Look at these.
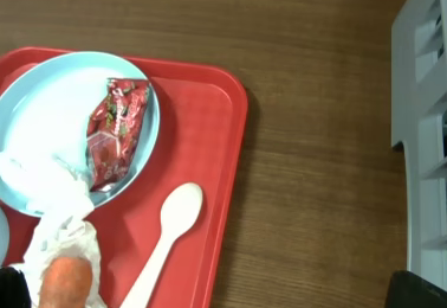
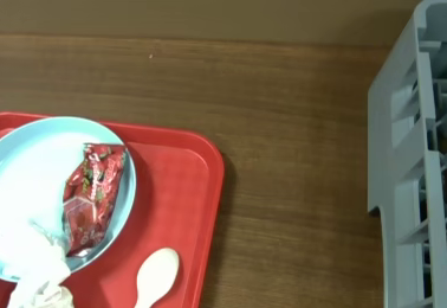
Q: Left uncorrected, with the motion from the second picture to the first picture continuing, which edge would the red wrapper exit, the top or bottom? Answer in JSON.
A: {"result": "top"}
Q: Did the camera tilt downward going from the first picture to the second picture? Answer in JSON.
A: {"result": "no"}
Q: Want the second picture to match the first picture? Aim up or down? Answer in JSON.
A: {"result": "down"}
